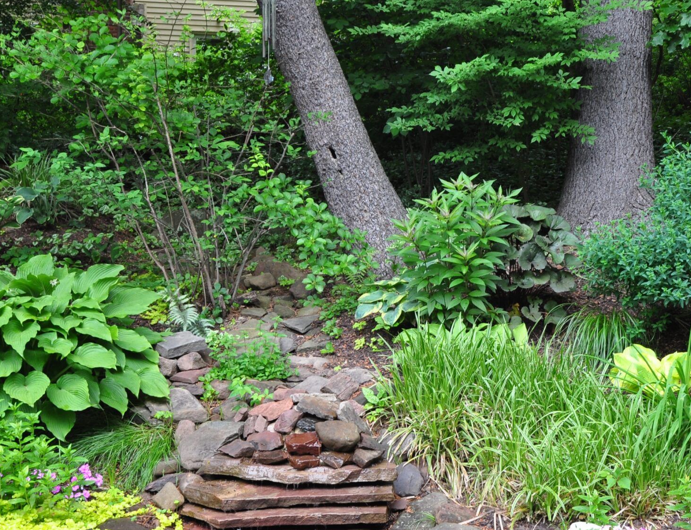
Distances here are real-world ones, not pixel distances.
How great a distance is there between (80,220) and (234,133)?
259 cm

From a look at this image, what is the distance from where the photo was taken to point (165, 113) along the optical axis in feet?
18.2

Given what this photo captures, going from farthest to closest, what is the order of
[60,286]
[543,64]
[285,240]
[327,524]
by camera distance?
[285,240], [543,64], [60,286], [327,524]

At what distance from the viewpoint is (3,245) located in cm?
643

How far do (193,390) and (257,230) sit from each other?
172 cm

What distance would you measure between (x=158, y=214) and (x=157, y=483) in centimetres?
269

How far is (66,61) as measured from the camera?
5.20 metres

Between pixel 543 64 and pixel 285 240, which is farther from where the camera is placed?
pixel 285 240

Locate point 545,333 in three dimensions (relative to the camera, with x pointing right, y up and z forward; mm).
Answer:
(1427, -489, 5326)

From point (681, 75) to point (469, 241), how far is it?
6.64 meters

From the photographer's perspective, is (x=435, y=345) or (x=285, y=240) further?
(x=285, y=240)

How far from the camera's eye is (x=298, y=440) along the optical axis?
3.86 meters

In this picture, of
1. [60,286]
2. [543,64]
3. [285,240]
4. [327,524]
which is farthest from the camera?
[285,240]

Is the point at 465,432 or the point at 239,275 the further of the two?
the point at 239,275

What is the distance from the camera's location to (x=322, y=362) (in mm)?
5038

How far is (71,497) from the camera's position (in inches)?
144

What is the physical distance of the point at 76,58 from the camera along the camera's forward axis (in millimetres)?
5230

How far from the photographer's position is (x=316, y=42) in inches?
246

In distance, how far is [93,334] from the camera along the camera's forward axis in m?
4.09

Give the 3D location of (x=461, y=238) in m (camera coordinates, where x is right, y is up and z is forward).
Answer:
(0.77, 0.17, 4.93)

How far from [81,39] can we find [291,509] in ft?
12.7

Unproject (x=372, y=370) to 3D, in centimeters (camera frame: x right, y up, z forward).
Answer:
(18, -70, 492)

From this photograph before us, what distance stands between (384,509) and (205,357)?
73.6 inches
